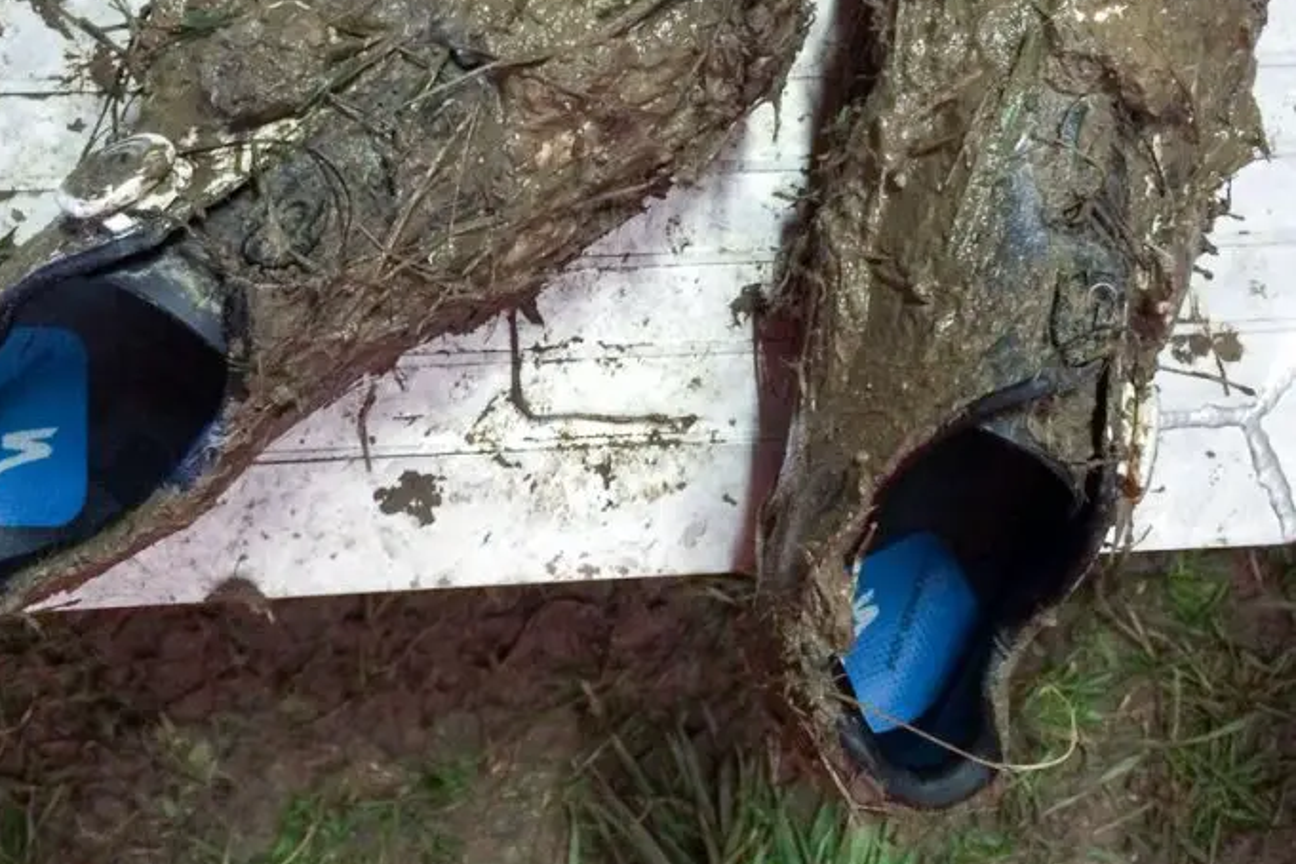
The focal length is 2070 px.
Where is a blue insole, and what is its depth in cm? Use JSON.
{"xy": [908, 628], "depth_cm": 59.1}
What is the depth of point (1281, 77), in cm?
64.8
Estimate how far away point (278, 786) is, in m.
0.690
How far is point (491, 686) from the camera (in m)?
0.697
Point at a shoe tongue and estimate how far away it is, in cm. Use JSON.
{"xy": [179, 292], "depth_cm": 53.1}
